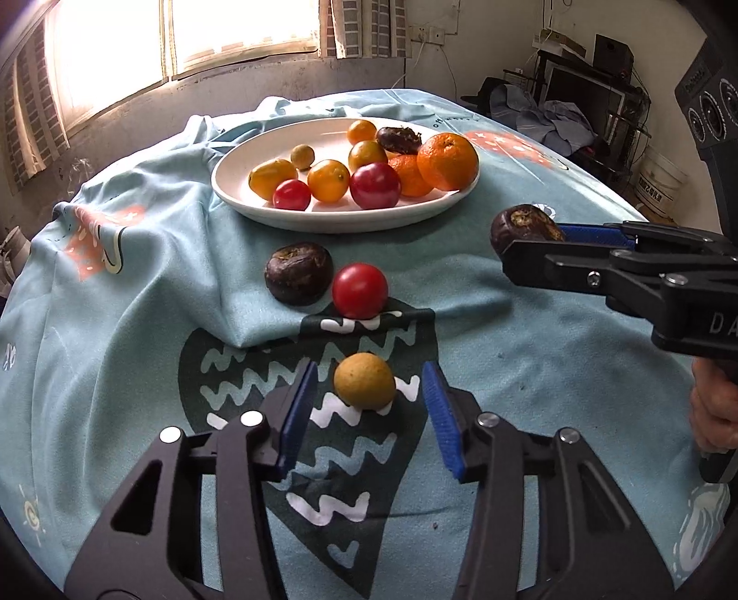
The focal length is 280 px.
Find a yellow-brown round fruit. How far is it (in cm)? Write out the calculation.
Location: (362, 378)
Edge pixels: (333, 381), (394, 381)
Size in the image = 394 - 333 = 61 px
Actual size ≈ 2.7 cm
Distance = focal length * actual size / size in the image = 280 * 2.7 / 61 = 12.4 cm
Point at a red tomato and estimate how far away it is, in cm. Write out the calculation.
Location: (360, 286)
Edge pixels: (332, 291), (388, 291)
Size in the image = 388 - 332 = 56 px
Actual size ≈ 2.9 cm
Distance = focal length * actual size / size in the image = 280 * 2.9 / 56 = 14.5 cm
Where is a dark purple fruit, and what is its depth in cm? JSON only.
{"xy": [298, 273], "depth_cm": 15.2}
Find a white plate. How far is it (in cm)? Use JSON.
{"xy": [324, 134], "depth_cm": 32.4}
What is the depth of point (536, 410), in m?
0.121
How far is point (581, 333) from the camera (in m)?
0.141
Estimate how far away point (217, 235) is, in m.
0.200
